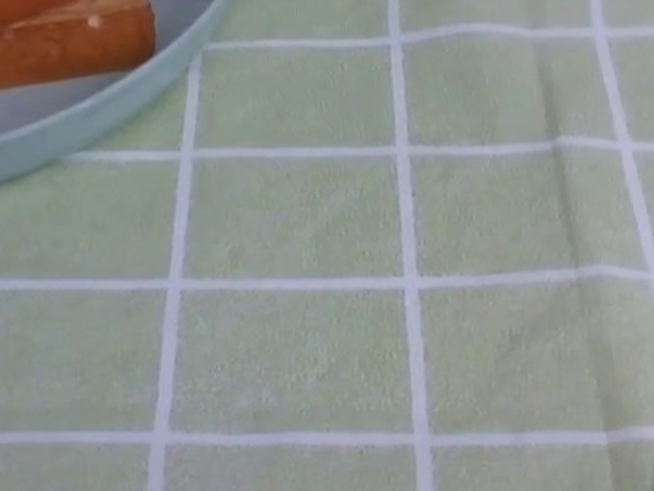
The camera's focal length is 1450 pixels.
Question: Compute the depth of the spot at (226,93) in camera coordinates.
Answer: 336mm.

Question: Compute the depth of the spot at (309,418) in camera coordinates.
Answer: 270mm.

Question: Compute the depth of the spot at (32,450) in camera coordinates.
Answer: 266mm.

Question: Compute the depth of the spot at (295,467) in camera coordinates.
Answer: 263mm.

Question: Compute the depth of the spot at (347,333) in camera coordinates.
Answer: 285mm.

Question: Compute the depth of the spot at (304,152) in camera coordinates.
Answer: 321mm.

